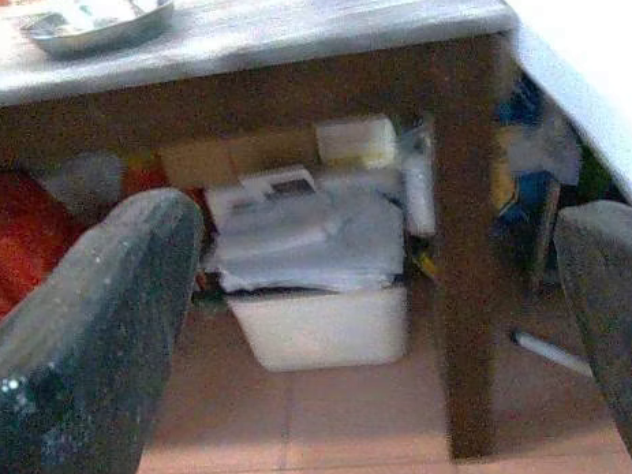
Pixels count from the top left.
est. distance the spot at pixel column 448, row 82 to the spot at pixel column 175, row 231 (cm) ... 44
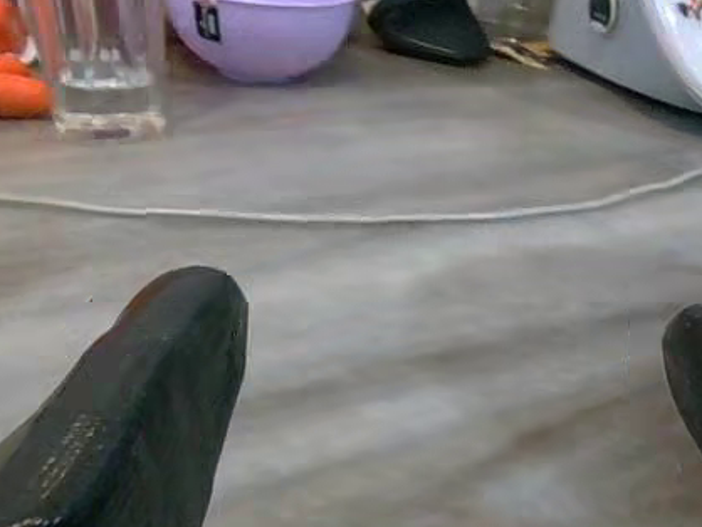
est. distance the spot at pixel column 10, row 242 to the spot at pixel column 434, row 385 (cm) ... 18
